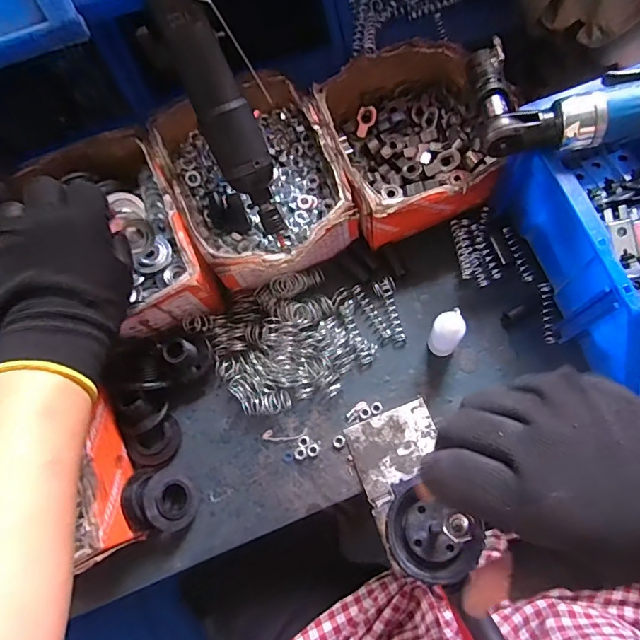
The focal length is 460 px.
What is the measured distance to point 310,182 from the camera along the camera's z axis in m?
0.44

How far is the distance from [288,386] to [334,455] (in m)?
0.07

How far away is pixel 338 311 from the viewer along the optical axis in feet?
1.36

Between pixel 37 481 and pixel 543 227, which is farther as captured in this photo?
pixel 543 227

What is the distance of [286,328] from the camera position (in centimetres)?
40.2

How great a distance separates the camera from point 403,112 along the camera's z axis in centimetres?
44.9

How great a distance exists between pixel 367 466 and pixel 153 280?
0.24 meters

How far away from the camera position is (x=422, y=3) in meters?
0.44

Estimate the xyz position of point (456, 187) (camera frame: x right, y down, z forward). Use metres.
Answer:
(0.114, -0.108, 0.370)

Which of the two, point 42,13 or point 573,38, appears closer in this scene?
point 42,13

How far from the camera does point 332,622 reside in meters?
0.42

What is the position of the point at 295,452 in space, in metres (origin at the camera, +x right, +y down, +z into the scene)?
(-0.019, 0.113, 0.387)

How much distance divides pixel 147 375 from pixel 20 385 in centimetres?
12.8

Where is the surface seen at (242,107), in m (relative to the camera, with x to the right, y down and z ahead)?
(-0.055, -0.157, 0.357)

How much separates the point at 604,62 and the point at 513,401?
43.1 cm

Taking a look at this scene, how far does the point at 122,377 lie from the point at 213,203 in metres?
0.17

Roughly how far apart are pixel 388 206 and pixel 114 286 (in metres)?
0.21

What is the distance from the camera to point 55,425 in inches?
10.35

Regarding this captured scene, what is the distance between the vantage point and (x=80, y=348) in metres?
0.29

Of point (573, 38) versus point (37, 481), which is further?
point (573, 38)

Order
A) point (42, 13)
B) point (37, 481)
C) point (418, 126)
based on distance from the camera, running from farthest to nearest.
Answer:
point (418, 126), point (42, 13), point (37, 481)

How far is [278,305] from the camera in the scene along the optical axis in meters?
0.40

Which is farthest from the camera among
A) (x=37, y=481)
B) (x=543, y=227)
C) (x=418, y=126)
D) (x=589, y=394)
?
(x=418, y=126)
